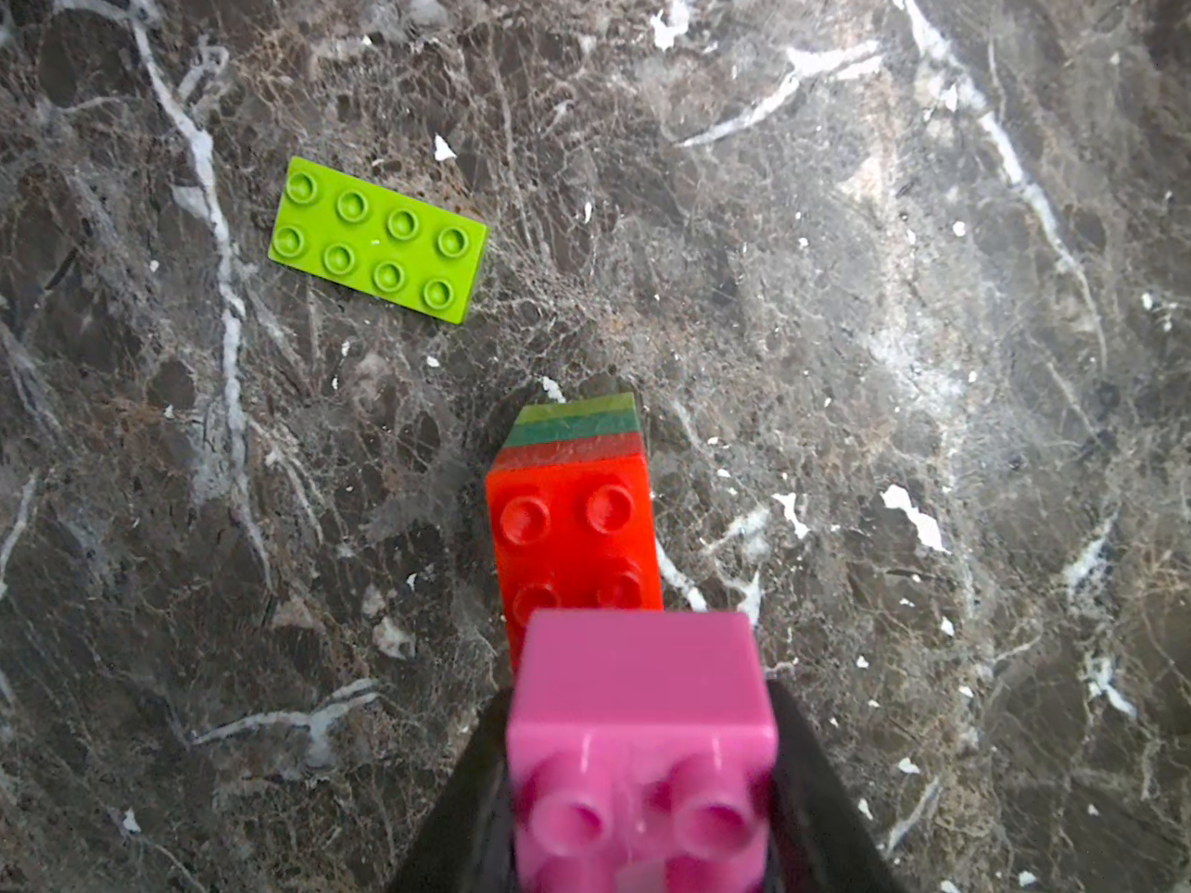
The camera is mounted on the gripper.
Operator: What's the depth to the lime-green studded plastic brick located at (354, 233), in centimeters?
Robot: 19.8
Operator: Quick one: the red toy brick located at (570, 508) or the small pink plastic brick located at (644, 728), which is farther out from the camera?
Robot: red toy brick
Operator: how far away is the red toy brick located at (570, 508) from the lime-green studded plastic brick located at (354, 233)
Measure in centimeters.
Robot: 12.6
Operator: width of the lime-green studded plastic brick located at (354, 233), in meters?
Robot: 0.032
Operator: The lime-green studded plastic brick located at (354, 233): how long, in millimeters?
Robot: 64
